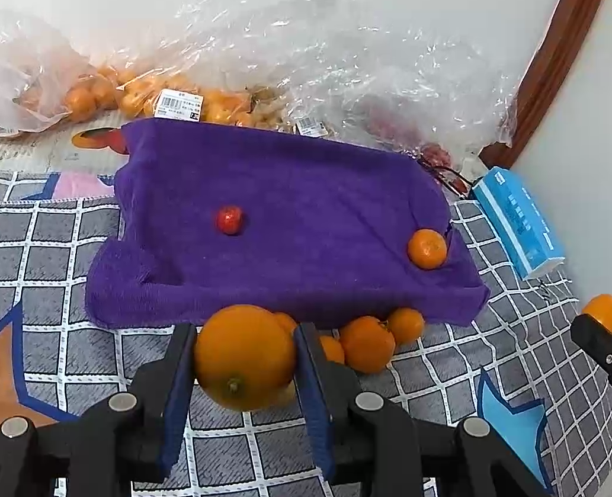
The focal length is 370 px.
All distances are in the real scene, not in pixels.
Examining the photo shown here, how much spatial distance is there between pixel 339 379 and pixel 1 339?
0.237 metres

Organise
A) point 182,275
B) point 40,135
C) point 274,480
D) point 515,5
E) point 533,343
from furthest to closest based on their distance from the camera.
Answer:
1. point 515,5
2. point 533,343
3. point 40,135
4. point 182,275
5. point 274,480

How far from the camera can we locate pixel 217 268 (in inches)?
11.30

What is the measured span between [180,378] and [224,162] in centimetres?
31.3

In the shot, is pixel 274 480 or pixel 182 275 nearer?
pixel 274 480

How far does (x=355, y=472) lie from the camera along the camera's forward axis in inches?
2.61

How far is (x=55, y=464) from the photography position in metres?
0.054

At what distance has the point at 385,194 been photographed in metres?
0.443

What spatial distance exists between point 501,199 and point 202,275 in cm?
41.5

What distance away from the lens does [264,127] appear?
1.344 ft

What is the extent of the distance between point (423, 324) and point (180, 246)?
217 mm

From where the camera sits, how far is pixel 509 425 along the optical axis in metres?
0.287

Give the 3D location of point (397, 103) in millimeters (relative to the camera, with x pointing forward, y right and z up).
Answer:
(407, 116, 171)

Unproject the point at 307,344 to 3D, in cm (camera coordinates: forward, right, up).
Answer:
(10.2, 0.1, -2.7)

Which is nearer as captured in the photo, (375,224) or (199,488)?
(199,488)

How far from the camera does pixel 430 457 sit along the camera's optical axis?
67 millimetres

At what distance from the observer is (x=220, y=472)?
0.191 meters
